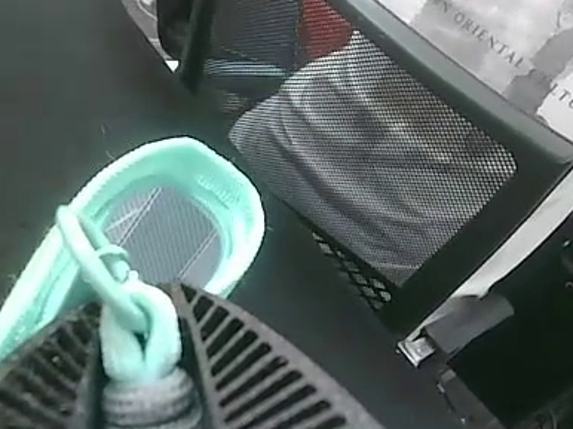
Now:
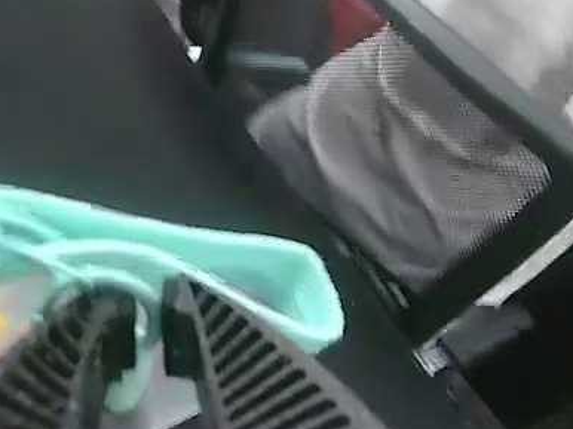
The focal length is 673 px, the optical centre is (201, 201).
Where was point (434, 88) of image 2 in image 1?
[404, 88]
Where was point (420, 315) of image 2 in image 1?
[403, 308]
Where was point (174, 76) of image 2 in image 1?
[154, 87]
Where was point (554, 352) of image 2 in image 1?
[542, 345]
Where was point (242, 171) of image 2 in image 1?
hidden
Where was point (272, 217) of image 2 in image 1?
hidden
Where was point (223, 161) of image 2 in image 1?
hidden
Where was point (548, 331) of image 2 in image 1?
[534, 325]
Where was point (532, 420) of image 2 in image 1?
[524, 414]
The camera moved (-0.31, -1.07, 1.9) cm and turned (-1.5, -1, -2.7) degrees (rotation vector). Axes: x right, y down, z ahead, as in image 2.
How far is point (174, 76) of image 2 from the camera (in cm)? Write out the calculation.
Match in image 1: (154, 87)
Lens distortion: small
Corrected for the turn = (154, 87) rotated by (1.5, 1, 2.7) degrees = (171, 67)
Shift in y = 67 - 76 = -9 px, too small to triangulate
Depth ≈ 59.0 cm
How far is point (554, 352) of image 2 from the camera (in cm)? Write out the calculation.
Match in image 1: (542, 345)
Lens distortion: small
Corrected for the turn = (542, 345) rotated by (1.5, 1, 2.7) degrees = (548, 344)
Shift in y = 344 - 352 = -8 px, too small to triangulate
Depth ≈ 138.3 cm
